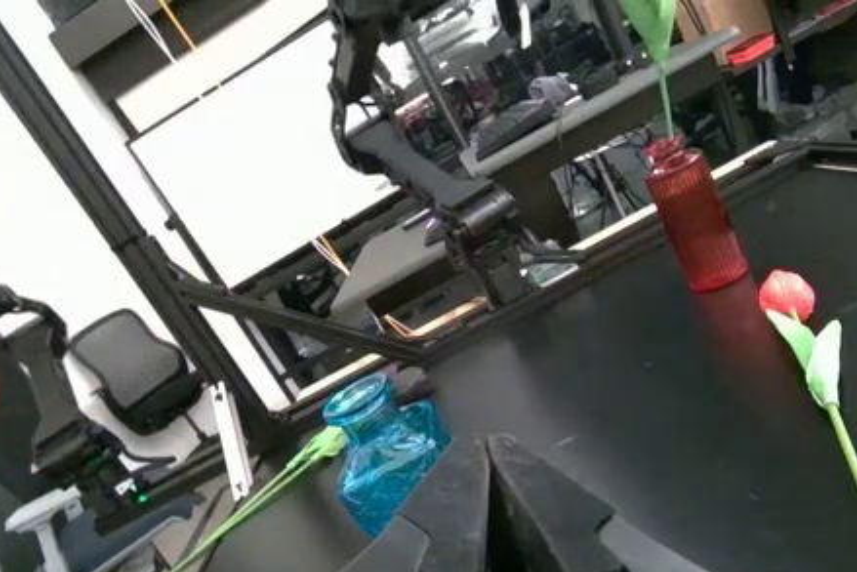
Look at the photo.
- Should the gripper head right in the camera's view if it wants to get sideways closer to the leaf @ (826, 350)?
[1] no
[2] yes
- [2]
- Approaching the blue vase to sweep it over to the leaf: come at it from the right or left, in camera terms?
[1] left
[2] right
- [1]
